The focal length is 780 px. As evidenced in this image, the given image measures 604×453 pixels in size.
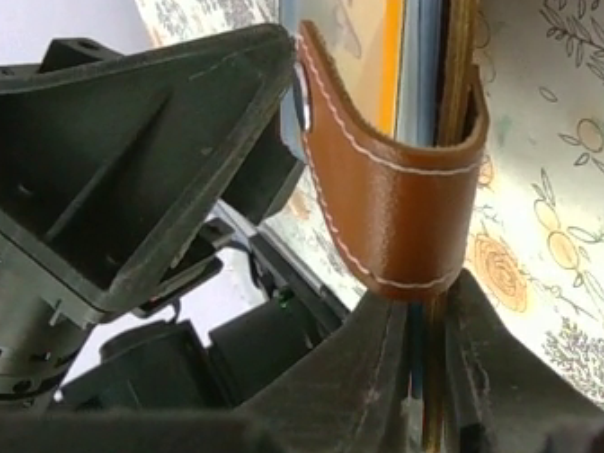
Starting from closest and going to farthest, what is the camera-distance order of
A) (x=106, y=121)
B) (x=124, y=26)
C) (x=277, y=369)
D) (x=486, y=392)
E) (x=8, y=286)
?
(x=486, y=392) < (x=106, y=121) < (x=8, y=286) < (x=277, y=369) < (x=124, y=26)

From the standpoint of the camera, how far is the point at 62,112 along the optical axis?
8.44 inches

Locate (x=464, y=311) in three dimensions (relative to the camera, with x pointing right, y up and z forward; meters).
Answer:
(0.024, -0.013, 0.114)

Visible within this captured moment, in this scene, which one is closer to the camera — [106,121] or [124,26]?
[106,121]

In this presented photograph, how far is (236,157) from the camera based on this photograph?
0.203 meters

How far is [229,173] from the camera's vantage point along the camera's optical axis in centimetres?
20.4

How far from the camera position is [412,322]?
0.118m

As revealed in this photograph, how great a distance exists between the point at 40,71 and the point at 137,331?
222 mm

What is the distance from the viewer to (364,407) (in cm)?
8.1

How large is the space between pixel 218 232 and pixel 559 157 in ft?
0.447

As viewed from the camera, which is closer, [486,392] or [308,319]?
[486,392]

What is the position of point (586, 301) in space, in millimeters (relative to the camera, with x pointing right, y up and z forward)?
(73, -19, 192)

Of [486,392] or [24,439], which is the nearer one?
[24,439]

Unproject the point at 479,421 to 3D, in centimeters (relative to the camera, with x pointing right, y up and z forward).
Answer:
(1.7, -1.9, 7.5)

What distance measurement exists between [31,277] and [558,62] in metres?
0.143

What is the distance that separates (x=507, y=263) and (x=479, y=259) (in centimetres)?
1.8

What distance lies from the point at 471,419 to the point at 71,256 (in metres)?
0.152

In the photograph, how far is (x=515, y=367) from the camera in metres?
0.091

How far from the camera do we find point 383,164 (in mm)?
100

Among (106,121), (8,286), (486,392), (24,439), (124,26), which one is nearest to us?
(24,439)

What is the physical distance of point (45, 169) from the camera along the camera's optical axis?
0.721 ft

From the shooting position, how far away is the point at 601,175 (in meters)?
0.163
